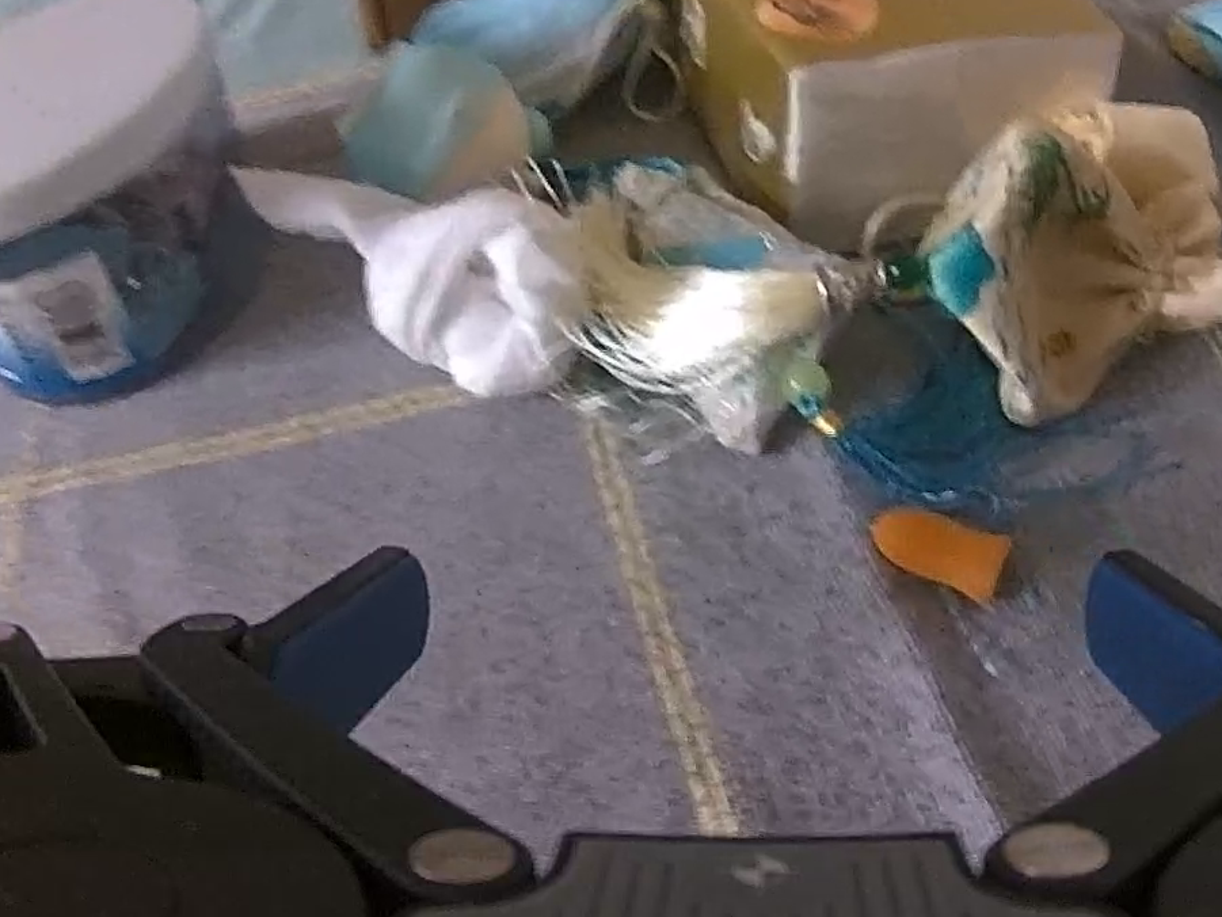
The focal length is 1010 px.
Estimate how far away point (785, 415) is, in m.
0.22
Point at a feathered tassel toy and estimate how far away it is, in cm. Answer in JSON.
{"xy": [704, 316], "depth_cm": 20.5}
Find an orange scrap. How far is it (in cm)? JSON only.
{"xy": [939, 555], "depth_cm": 19.1}
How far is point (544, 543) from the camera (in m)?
0.20
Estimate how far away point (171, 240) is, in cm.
22.0
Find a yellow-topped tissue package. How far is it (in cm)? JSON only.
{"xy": [880, 18], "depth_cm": 23.4}
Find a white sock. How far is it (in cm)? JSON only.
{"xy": [472, 290], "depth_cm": 21.3}
